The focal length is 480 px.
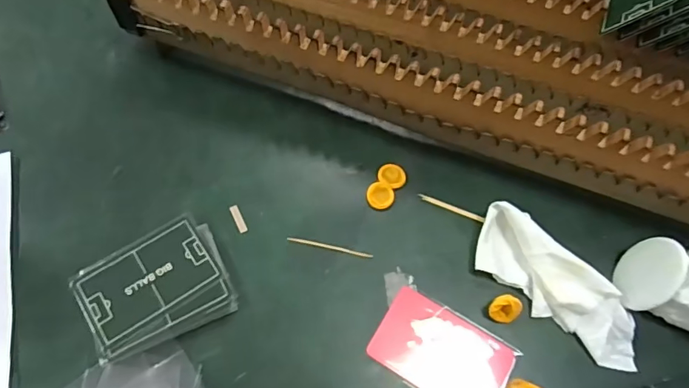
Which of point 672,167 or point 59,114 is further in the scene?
point 59,114

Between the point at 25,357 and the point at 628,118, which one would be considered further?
the point at 628,118

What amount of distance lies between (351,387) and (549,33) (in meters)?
0.30

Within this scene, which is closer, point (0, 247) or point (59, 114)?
point (0, 247)

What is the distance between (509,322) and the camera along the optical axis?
32.0 centimetres

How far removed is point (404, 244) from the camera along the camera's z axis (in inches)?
13.61

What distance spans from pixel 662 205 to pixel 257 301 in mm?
289

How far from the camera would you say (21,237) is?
0.33m

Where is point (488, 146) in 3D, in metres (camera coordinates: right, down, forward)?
(0.105, -0.035, 0.346)

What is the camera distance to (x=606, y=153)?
0.31 meters

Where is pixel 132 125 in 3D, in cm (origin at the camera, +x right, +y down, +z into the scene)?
(-16.5, -5.3, 37.0)

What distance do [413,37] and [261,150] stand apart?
0.14m

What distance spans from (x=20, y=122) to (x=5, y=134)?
14 millimetres

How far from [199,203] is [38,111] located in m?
0.15

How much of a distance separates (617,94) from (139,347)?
366 millimetres

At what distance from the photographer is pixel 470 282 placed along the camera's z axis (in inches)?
13.23

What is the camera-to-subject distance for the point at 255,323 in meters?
0.32

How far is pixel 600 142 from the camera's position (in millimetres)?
311

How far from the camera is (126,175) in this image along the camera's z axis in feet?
1.16

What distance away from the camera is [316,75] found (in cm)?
35.6

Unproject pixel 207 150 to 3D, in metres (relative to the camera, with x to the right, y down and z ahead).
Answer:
(-0.105, -0.033, 0.364)
